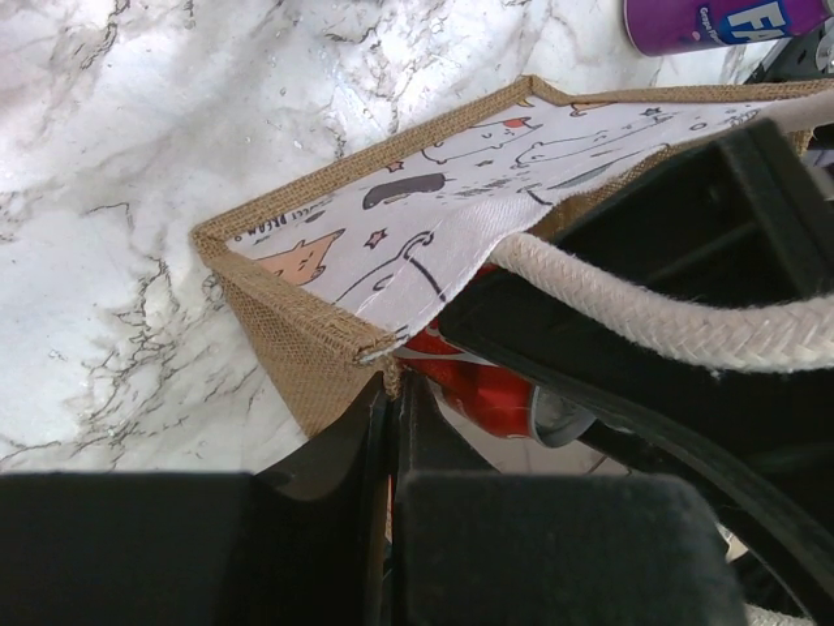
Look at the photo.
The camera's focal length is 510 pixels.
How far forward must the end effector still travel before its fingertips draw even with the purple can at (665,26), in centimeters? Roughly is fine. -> 26 cm
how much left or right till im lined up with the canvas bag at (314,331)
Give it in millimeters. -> left: 21 mm
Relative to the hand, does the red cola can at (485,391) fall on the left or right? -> right
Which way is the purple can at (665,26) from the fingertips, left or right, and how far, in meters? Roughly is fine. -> right: 0.16 m
